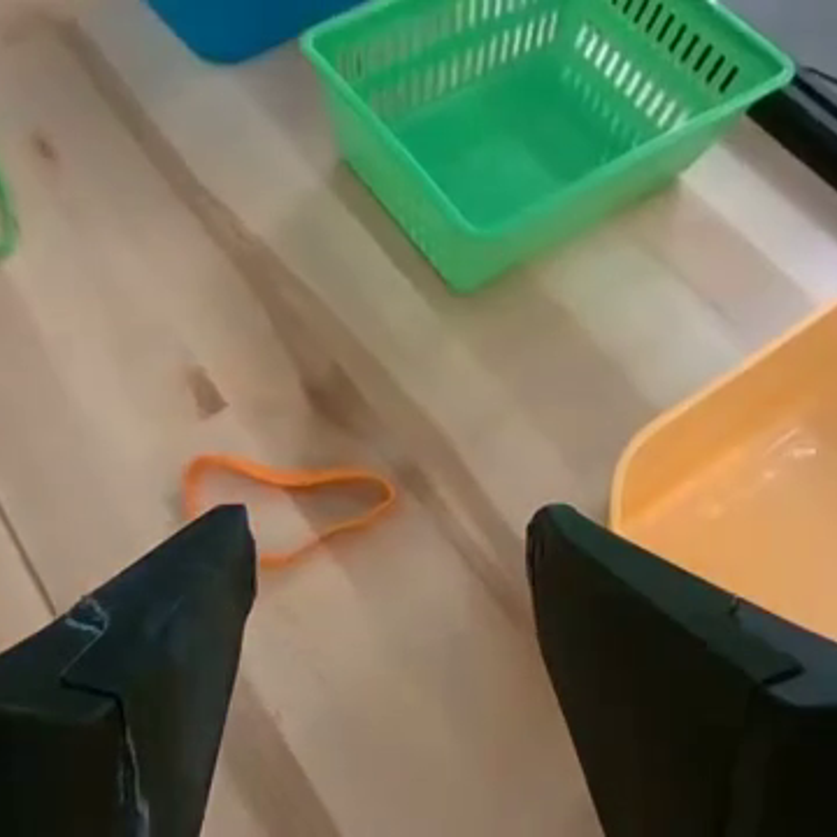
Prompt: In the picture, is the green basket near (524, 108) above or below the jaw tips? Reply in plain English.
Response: The green basket near (524, 108) appears above the jaw tips in the picture.

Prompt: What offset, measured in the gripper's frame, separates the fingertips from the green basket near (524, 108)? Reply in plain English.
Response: To get to the green basket: 0.075 m to the right, 0.064 m up and 0.269 m forward.

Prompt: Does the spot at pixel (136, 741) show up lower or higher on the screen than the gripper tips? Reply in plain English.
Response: The spot at pixel (136, 741) is lower in the 2D image.

